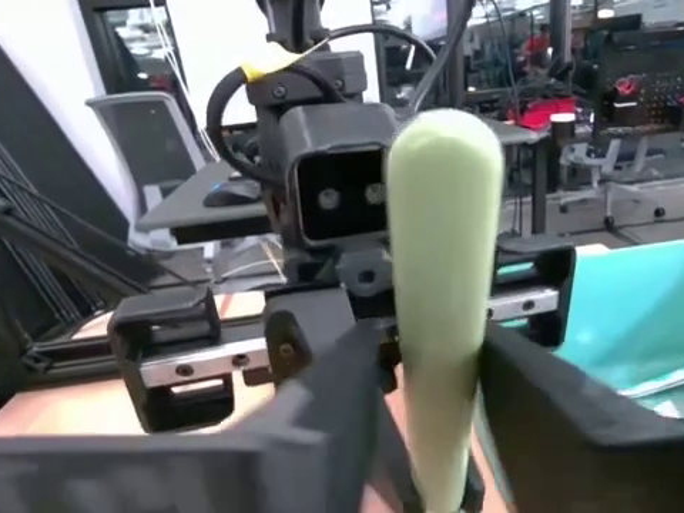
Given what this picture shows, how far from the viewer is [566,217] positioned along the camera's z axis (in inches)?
120.06

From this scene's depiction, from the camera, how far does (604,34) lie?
170.6cm

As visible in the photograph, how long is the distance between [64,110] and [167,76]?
650mm

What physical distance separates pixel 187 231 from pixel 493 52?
3039mm

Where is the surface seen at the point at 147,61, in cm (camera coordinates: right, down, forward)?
(-128.4, -129.6, 320.9)

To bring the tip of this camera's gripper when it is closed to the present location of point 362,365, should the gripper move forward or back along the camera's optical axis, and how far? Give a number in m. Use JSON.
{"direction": "back", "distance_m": 0.026}

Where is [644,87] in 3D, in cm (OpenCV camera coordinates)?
(124.3, -69.5, 177.0)

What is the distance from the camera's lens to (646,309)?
0.391m

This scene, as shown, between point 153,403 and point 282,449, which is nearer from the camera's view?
point 282,449

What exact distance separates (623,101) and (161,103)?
182.3 cm

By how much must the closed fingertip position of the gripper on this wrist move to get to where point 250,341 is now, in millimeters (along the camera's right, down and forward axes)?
(-57, 15, 77)

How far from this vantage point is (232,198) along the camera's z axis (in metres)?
0.928

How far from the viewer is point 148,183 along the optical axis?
6.900 feet

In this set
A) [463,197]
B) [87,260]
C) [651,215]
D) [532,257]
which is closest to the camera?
[463,197]

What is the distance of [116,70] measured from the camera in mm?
3223

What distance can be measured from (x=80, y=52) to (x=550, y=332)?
354.8 centimetres

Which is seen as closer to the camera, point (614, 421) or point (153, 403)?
point (614, 421)

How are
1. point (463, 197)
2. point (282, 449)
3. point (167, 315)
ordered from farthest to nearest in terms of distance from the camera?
1. point (167, 315)
2. point (463, 197)
3. point (282, 449)

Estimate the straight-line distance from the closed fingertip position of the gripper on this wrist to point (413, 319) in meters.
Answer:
0.020

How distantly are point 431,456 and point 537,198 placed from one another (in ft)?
8.153

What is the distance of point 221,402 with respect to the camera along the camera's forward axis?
19.7 centimetres

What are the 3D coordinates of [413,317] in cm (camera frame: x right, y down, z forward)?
(1.4, 1.2, 8.9)

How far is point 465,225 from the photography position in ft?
0.243

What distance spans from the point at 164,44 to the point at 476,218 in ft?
10.981

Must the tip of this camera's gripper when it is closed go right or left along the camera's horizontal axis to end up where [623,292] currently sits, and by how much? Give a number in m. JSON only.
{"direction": "right", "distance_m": 0.228}

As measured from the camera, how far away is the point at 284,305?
6.47 inches
